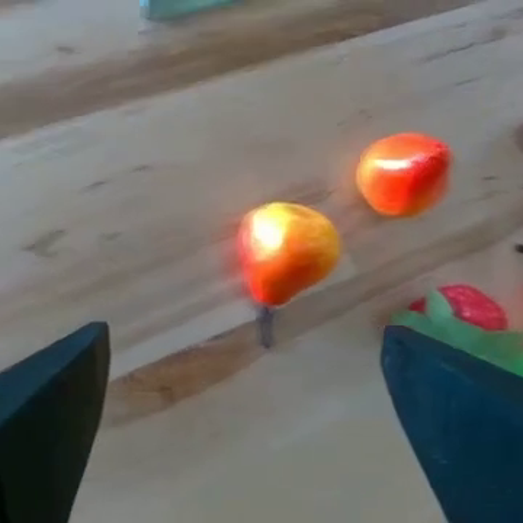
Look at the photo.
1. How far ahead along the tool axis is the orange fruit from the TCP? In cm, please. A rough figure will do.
4 centimeters
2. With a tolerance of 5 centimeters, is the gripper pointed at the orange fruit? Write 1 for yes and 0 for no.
1
